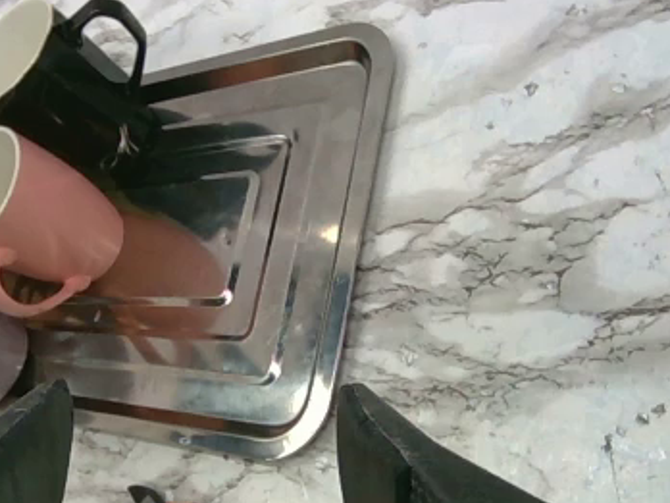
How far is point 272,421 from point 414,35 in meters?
0.232

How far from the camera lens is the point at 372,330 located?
38.9cm

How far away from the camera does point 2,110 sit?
0.453 metres

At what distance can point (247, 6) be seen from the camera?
0.536 meters

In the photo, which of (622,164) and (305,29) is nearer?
(622,164)

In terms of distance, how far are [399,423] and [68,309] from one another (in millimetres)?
445

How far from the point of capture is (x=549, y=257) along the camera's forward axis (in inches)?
14.11

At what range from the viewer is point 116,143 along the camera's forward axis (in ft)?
1.669

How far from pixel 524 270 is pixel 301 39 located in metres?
0.215

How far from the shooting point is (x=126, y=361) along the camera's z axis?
0.469 meters

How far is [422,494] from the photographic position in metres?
0.090

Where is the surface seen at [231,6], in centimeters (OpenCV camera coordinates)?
(-7.5, -17.4, 54.6)

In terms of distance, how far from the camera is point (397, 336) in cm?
38.1

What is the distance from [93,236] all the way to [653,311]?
0.337 meters

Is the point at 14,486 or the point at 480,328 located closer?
the point at 14,486

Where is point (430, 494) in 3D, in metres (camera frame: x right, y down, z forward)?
(0.011, 0.029, 0.089)

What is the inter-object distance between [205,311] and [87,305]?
0.360 feet

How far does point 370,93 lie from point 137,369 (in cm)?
21.7

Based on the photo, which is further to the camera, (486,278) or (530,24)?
(530,24)

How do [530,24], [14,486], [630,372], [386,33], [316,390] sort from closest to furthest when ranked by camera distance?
[14,486], [630,372], [316,390], [530,24], [386,33]

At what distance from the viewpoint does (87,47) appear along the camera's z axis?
0.471 metres

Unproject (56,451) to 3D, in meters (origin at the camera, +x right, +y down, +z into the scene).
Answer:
(-0.050, 0.036, 0.129)

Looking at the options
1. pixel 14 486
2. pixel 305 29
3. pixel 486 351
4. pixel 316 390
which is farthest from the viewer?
pixel 305 29
